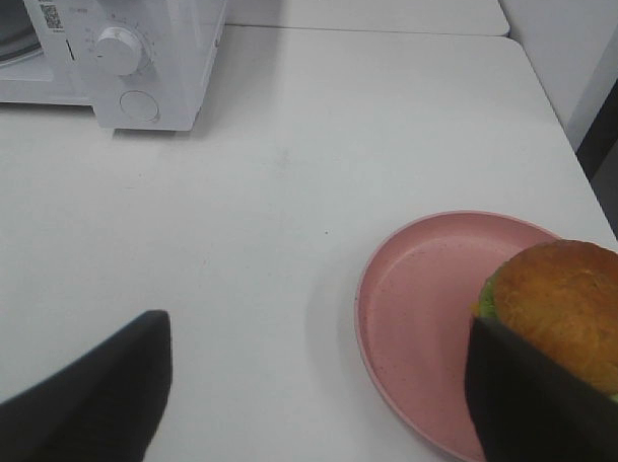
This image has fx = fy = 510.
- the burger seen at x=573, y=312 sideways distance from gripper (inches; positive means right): +6
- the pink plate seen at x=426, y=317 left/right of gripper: right
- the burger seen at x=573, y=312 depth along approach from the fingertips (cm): 16
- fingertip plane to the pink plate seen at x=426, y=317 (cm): 24
